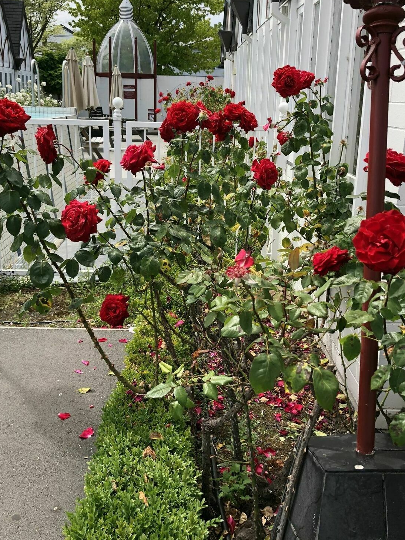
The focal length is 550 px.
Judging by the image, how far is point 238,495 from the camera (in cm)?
273

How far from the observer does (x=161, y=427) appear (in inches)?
116

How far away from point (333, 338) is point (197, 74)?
4023 centimetres

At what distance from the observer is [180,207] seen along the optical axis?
2753 millimetres

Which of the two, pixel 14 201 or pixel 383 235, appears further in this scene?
pixel 14 201

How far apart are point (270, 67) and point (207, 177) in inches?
219

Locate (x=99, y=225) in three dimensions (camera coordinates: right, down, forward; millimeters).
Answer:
(-1546, -662, 8191)

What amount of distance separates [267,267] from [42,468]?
182cm

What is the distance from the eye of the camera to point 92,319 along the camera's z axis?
518 cm

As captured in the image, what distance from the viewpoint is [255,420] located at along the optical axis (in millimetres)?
3541

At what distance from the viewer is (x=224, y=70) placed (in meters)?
21.1

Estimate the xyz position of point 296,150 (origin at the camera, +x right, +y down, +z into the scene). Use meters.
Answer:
(0.57, -0.73, 3.33)

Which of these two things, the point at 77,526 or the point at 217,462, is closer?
the point at 77,526

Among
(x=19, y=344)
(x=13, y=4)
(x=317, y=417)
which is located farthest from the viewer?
(x=13, y=4)

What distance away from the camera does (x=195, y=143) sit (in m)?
3.02

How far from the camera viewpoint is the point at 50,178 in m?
2.76

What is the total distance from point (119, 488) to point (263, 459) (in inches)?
36.0

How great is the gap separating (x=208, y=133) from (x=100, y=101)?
3125 centimetres

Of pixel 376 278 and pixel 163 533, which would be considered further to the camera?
pixel 163 533

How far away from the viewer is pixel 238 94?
1481 centimetres

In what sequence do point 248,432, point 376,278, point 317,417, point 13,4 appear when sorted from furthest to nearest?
point 13,4
point 248,432
point 317,417
point 376,278

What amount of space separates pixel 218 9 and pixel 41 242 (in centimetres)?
3463

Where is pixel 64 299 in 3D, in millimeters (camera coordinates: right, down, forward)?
(-1453, 306, 5765)
